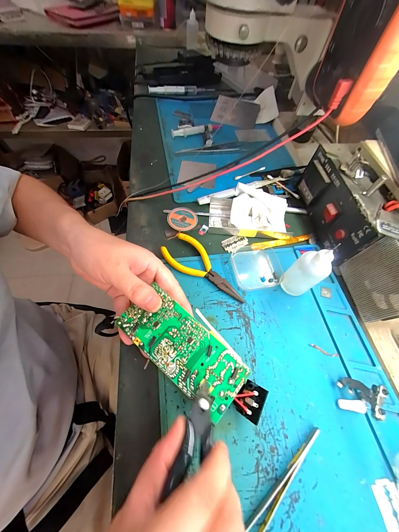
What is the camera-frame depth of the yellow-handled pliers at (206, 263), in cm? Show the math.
Edges: (181, 232), (239, 302)
Actual size parallel to the image plane ≈ 12.2 cm
Apparent size = √((239 - 181)² + (302 - 232)²) = 91 px
Focal length ≈ 200 px
Distance = focal length · actual size / apparent size = 200 · 12.2 / 91 = 26.8 cm
